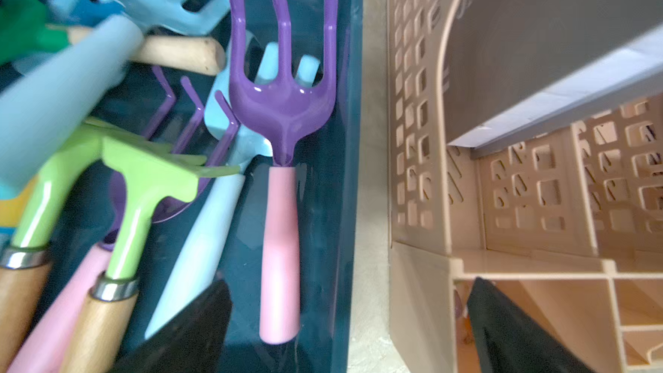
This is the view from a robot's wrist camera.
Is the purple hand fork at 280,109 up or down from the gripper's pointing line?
Up

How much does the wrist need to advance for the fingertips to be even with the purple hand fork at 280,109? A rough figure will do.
Around 0.11 meters

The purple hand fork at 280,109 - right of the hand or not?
Nope

